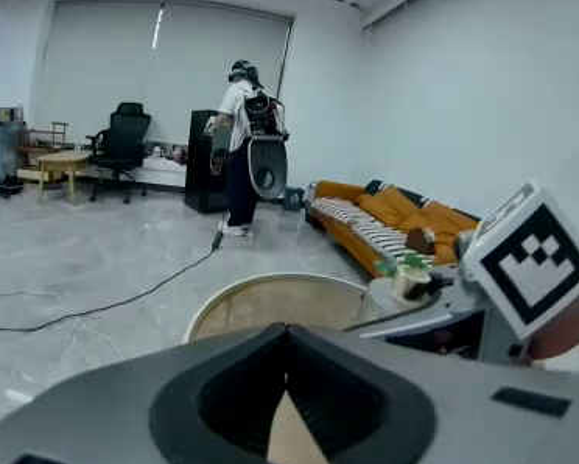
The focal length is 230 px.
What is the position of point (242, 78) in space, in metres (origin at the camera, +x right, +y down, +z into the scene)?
(-0.392, -1.261, 1.681)

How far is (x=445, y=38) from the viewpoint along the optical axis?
153.3 cm

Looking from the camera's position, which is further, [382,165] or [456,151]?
[382,165]

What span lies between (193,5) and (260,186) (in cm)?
296.8

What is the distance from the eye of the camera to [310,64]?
272.7 centimetres

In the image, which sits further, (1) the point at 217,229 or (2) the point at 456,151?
(1) the point at 217,229

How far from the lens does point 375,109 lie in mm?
2656

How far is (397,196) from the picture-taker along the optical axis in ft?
6.790

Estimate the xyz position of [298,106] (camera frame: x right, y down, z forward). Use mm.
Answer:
(122, -1701, 2927)

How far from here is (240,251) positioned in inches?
73.29

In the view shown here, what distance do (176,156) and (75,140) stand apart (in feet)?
5.239

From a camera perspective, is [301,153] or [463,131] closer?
[463,131]

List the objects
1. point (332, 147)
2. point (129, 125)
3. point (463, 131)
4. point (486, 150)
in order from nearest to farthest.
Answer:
1. point (486, 150)
2. point (463, 131)
3. point (129, 125)
4. point (332, 147)

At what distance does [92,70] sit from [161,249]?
9.809 feet

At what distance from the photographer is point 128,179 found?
2.768 meters

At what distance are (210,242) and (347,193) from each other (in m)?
1.539

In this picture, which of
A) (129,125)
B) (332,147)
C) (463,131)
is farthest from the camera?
(332,147)

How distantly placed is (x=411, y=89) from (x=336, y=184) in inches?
51.75

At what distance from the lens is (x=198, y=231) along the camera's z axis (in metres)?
2.049

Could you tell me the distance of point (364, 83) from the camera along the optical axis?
9.359ft

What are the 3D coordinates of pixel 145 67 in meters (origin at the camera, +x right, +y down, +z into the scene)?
(-1.953, -2.184, 2.423)

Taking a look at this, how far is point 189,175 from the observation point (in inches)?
97.64

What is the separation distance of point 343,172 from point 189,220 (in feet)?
7.378
